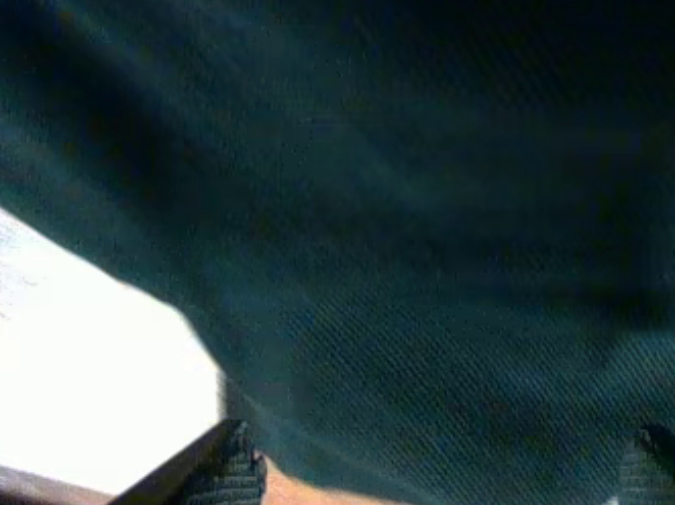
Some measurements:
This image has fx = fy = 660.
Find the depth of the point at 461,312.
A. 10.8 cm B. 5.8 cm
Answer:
A.
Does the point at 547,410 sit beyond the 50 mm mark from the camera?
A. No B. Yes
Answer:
B.
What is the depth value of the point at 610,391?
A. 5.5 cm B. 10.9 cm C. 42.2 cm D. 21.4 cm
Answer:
B.
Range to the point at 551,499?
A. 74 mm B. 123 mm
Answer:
B.
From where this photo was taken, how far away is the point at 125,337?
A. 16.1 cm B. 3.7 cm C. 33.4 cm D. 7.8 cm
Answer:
A.
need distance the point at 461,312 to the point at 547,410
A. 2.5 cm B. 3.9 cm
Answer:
A.
